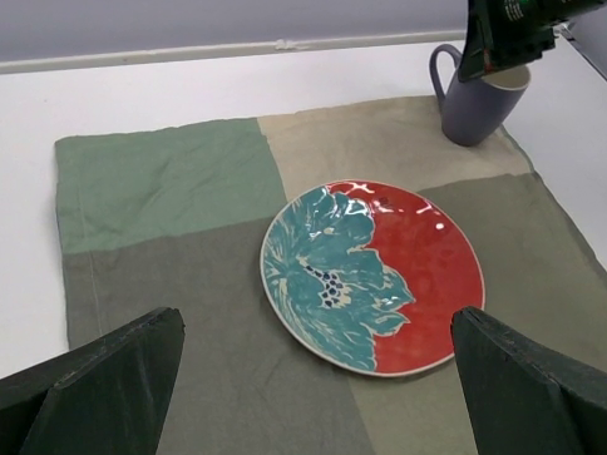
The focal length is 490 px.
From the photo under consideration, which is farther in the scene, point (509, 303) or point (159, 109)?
point (159, 109)

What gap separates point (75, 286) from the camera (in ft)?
1.398

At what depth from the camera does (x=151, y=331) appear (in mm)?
127

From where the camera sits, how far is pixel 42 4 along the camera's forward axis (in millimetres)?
569

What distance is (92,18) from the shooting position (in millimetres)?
598

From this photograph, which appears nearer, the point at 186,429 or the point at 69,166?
the point at 186,429

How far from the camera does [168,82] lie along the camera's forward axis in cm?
60.8

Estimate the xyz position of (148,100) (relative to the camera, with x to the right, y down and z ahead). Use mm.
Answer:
(-176, -144, 583)

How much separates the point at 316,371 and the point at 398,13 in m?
0.562

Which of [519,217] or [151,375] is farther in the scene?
[519,217]

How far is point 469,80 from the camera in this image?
53.7cm

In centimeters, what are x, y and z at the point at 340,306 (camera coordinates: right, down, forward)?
(3.4, 7.2, 44.3)

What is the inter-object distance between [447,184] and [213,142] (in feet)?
0.869

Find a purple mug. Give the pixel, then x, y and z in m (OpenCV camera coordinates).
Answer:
(475, 109), at (0.199, -0.136, 0.563)

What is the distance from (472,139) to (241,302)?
0.355 meters

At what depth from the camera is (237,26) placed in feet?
2.193

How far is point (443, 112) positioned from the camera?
0.610 metres

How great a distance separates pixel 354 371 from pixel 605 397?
0.348 m
